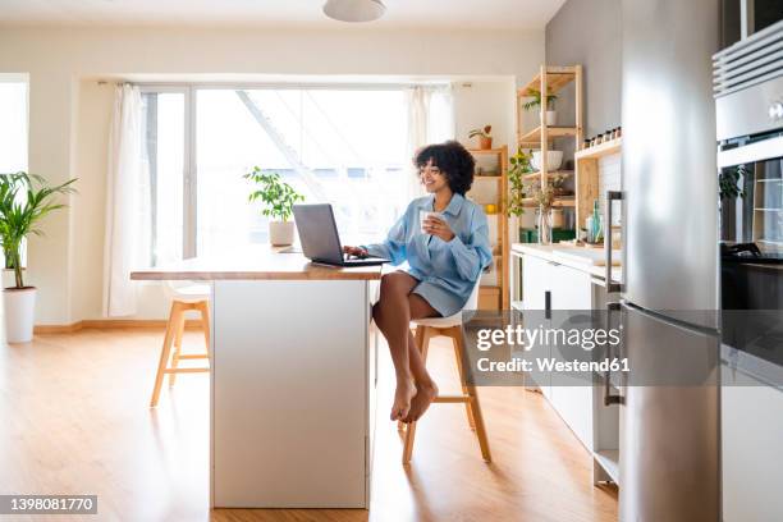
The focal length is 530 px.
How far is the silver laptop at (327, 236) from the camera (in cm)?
193.1
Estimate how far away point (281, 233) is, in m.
3.107
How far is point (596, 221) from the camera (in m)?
2.988
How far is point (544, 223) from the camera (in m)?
3.494
